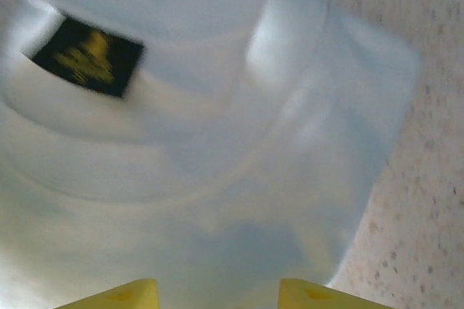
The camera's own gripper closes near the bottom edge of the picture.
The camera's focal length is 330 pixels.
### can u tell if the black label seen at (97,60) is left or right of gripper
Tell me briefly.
Left, I think.

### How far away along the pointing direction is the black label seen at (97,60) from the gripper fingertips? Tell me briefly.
About 8.0 centimetres.

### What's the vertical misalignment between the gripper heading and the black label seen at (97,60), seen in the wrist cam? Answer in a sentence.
You need 5.3 centimetres up.

